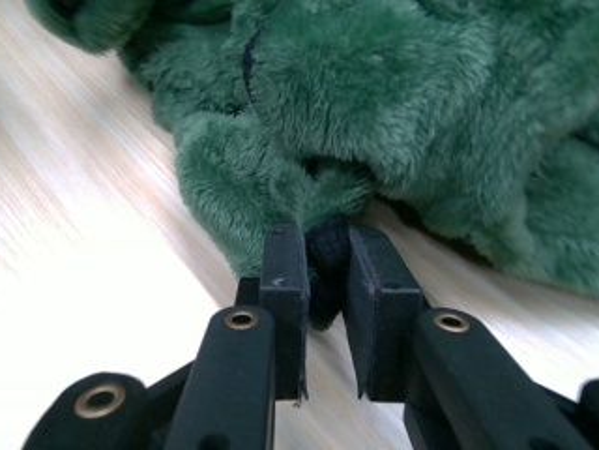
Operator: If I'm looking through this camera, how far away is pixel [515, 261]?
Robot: Around 12.5cm.
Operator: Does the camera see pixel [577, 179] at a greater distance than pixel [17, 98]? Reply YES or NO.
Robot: NO.
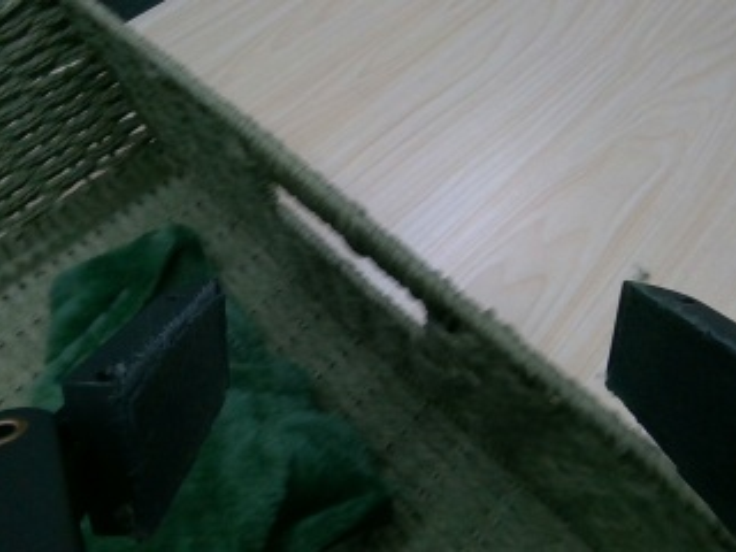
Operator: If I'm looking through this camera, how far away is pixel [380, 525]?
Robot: Around 20.7cm.
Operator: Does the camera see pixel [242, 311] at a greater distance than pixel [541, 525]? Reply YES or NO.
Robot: YES.
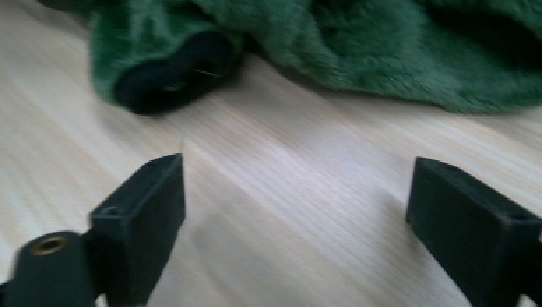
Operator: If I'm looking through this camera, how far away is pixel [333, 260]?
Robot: Around 10.2cm.
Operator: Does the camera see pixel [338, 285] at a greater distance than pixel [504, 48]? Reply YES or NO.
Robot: NO.
